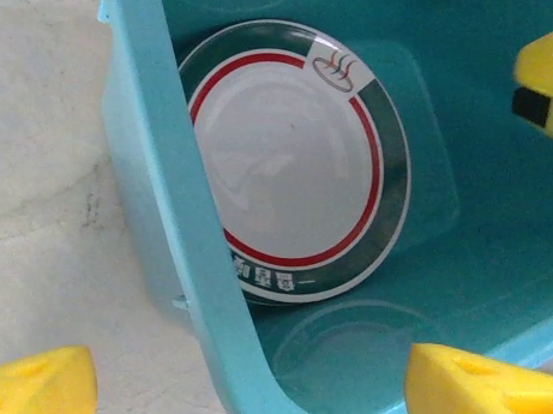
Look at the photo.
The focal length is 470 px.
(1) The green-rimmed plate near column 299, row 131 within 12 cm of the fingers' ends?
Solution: Nope
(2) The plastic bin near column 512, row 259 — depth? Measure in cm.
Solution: 28.4 cm
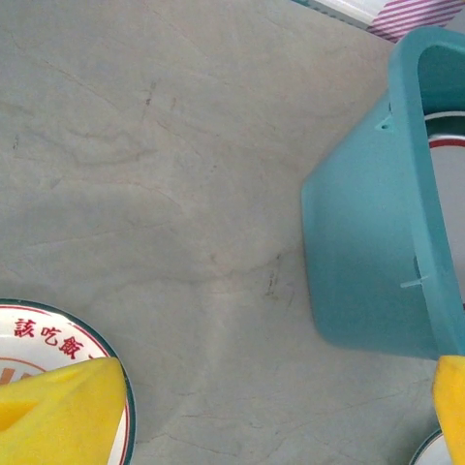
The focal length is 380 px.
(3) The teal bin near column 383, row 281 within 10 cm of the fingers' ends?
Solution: Nope
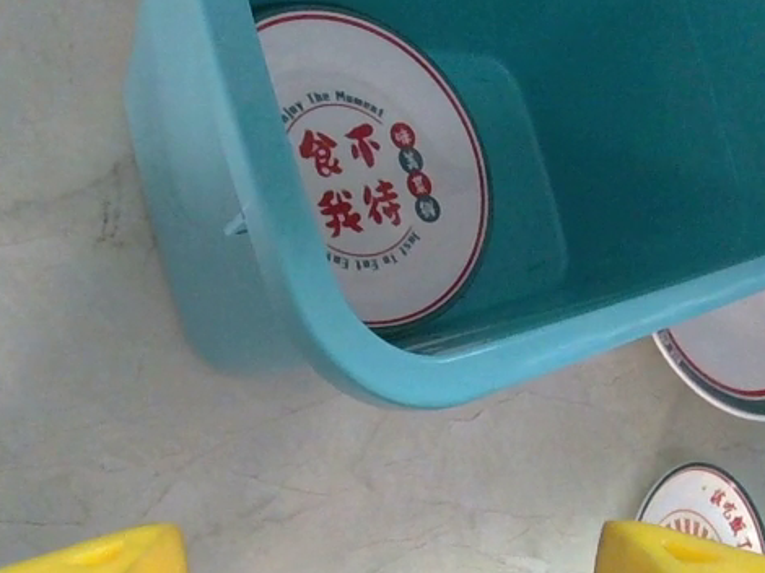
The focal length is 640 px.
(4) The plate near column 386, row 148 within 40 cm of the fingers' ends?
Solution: Yep
